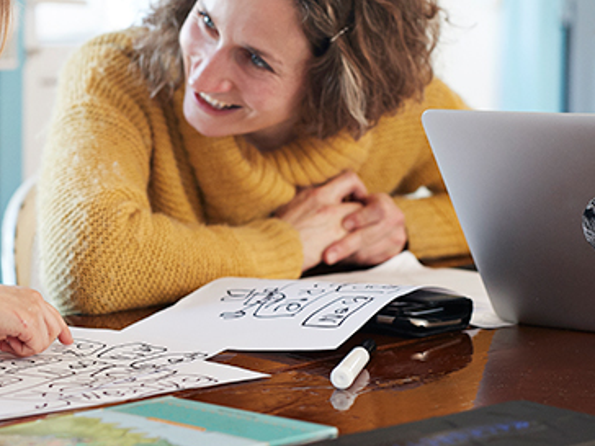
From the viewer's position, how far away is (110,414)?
0.66m

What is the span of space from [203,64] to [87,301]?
364 millimetres

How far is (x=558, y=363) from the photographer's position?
900 mm

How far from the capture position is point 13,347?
873 millimetres

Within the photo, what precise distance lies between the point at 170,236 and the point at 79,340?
0.30m

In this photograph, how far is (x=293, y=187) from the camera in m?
1.55

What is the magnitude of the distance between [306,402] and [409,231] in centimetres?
84

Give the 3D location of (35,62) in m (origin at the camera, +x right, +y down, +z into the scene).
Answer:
(-0.65, -0.40, 2.65)

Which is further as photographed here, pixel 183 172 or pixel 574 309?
pixel 183 172

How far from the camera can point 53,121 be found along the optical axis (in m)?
1.42

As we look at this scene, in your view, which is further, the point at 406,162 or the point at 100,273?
the point at 406,162

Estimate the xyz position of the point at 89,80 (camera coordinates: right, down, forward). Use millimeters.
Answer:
(-279, -191, 1431)

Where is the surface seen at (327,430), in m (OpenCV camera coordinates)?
(0.02, 0.12, 0.64)

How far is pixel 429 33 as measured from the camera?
1.62 metres

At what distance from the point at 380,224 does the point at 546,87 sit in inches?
105

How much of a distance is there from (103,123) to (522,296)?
1.96ft

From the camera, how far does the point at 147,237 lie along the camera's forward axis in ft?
4.02

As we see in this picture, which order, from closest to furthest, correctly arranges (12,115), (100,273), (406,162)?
(100,273)
(406,162)
(12,115)

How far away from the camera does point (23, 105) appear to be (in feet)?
8.60

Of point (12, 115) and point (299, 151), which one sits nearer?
point (299, 151)

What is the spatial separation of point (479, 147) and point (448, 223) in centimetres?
65

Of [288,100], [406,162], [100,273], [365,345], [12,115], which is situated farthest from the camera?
[12,115]

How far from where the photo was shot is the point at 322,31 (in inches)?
55.2
